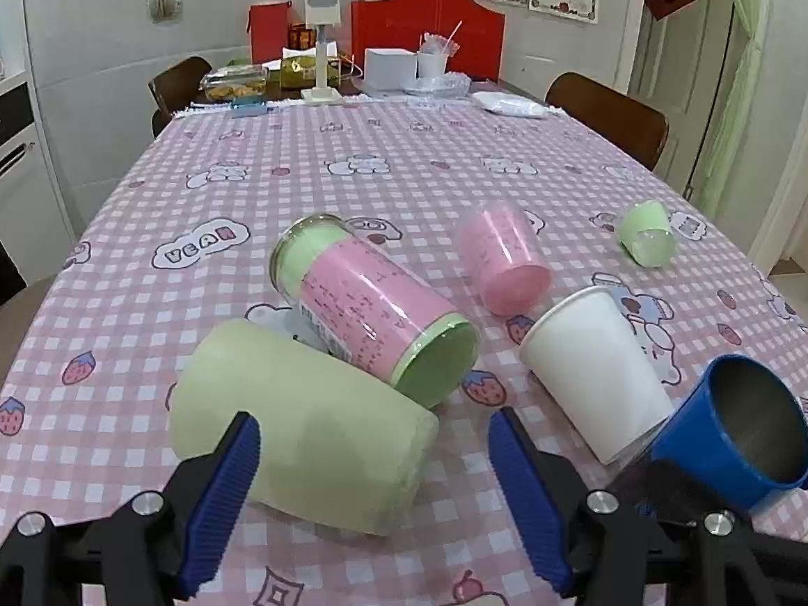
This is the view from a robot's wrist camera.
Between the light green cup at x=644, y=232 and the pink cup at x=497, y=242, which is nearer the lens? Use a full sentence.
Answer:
Checking the pink cup at x=497, y=242 against the light green cup at x=644, y=232, the one with less depth is the pink cup.
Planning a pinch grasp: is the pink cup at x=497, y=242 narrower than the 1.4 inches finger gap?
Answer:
no
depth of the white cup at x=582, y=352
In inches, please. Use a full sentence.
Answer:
The white cup at x=582, y=352 lies at roughly 8.3 inches from the camera.
